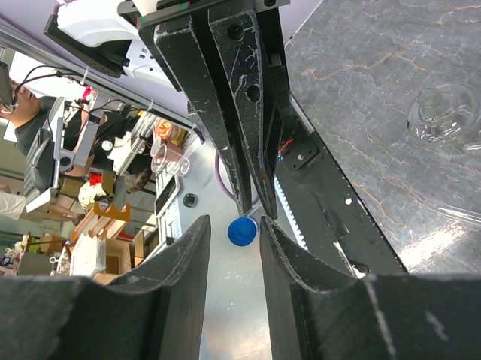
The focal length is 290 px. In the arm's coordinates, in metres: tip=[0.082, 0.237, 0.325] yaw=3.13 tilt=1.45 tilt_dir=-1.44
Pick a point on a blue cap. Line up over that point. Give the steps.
Blue cap: pixel (242, 231)
Where the gripper would land: (446, 286)
Offset right in the image ≈ 0.009 m (measured parallel to the ground, though from here the point appears left of the landing spot)
Offset up in the image ≈ -0.008 m (measured parallel to the ground, though from here the point appears above the landing spot)
Image right, in the arm's axes = (cos(yaw), sin(yaw)) = (cos(3.13), sin(3.13)) = (-1.000, 0.012)
Image up, in the arm's axes = (-sin(yaw), cos(yaw)) = (-0.012, -1.000)
Move = offset right × image right + offset up × image up = 0.009 × (-1.000, 0.012) + (-0.008) × (-0.012, -1.000) = (-0.009, 0.008) m
Goal = tip + move = (0.082, 0.237) + (-0.009, 0.008) = (0.073, 0.245) m
Length of the move = √((-0.009)² + 0.008²) = 0.012 m
Lined up before the move (within 0.02 m)? 0.012 < 0.02, so yes
